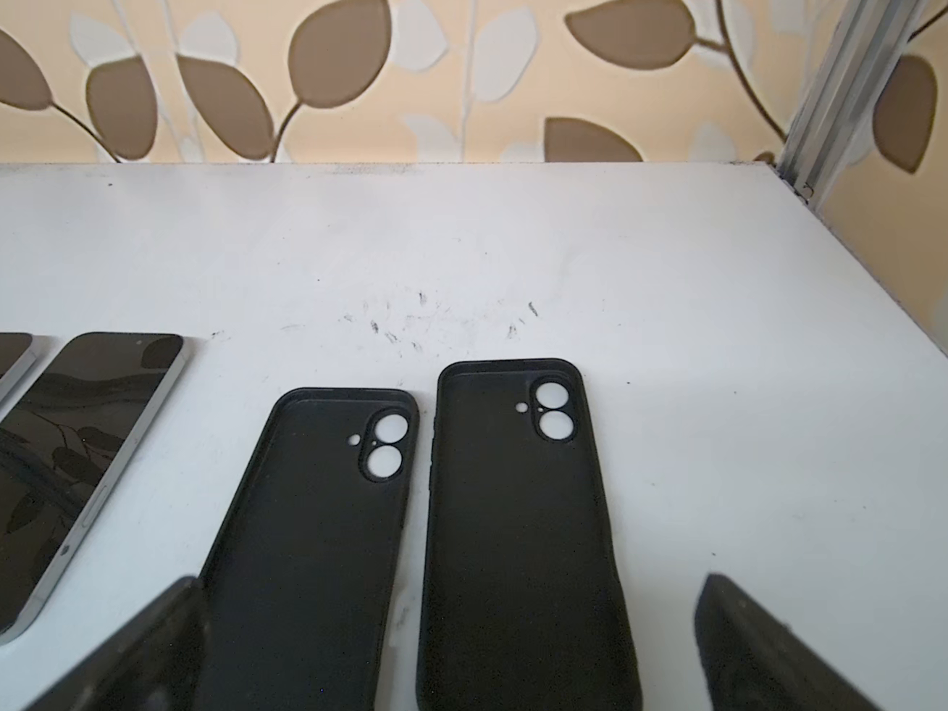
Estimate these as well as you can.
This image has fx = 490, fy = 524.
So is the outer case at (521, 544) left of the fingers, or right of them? Pretty sure it's right.
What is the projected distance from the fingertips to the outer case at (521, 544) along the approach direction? 0.08 m ahead.
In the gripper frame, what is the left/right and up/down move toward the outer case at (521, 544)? It's 0.03 m to the right and 0.07 m down in the gripper's frame.
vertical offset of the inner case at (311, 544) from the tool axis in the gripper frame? The up/down offset of the inner case at (311, 544) from the tool axis, in gripper coordinates, is 0.08 m down.
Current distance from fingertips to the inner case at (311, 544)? Roughly 0.12 m.
